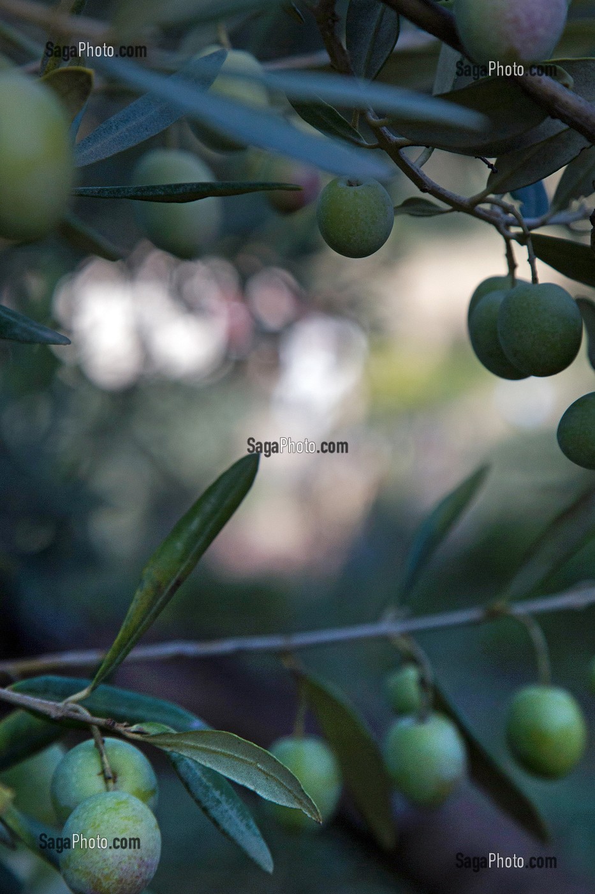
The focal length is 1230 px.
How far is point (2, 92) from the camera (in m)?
0.160
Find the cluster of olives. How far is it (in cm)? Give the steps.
Location: (445, 748)
Edges: (384, 744), (586, 730)
Apparent size = sqrt((586 - 384)^2 + (744 - 730)^2) = 202 px
Physical size: about 5.0 cm
Distance = focal length * physical size / apparent size = 1230 * 5.0 / 202 = 30.4 cm
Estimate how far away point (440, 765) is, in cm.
30.3
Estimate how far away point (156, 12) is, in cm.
16.5
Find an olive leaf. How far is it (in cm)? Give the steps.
Location: (178, 557)
Edges: (89, 688), (256, 453)
Apparent size = sqrt((256 - 89)^2 + (688 - 453)^2) = 288 px
Physical size: about 5.6 cm
Distance = focal length * physical size / apparent size = 1230 * 5.6 / 288 = 23.9 cm
